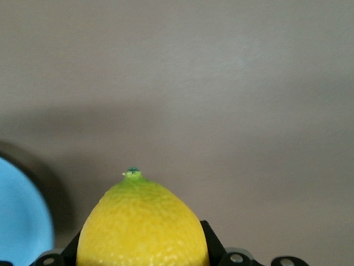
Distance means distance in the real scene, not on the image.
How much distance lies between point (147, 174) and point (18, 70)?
172mm

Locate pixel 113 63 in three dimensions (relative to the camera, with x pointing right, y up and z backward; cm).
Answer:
(-6.7, 7.2, -27.5)

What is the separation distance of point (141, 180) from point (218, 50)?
0.679 ft

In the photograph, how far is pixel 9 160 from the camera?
274mm

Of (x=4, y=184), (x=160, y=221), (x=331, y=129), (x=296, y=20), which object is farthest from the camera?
(x=331, y=129)

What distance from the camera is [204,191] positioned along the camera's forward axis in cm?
31.1

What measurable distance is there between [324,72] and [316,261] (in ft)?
0.78

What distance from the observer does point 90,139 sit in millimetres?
283

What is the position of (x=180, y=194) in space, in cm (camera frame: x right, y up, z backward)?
(0.4, -7.1, -30.8)

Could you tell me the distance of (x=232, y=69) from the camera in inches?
11.58

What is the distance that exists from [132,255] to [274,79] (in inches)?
10.37

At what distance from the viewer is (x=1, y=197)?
27.0cm

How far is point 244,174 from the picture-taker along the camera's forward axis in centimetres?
31.5

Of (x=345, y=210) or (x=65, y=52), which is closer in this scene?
(x=65, y=52)

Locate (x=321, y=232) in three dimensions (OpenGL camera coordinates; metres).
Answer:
(0.182, -0.127, -0.342)

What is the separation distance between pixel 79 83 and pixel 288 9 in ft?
0.79

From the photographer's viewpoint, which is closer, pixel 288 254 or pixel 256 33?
pixel 256 33

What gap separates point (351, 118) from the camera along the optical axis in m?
0.32

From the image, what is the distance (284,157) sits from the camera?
31.9 cm

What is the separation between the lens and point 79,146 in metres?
0.28

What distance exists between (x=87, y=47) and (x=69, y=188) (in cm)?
15.3

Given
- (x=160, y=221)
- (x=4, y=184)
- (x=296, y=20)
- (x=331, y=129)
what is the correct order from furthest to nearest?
(x=331, y=129)
(x=296, y=20)
(x=4, y=184)
(x=160, y=221)
